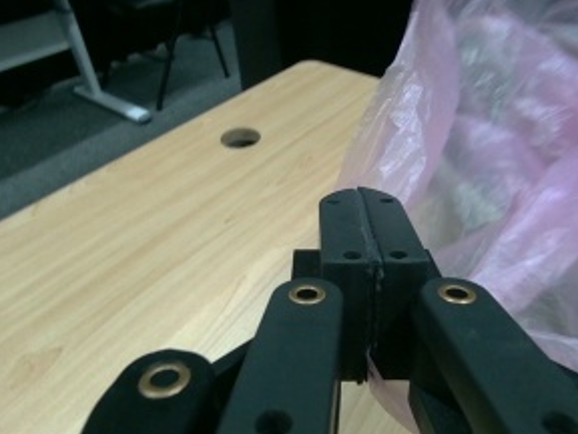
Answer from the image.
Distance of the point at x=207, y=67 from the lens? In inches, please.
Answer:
~91.7 inches
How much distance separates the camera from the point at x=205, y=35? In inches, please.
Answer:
~101.4 inches
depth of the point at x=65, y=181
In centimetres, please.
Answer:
~164.0 centimetres
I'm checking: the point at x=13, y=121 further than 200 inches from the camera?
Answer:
no
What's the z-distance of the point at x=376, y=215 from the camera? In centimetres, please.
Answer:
~9.9 centimetres
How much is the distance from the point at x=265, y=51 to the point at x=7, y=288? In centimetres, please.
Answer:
~143.1 centimetres
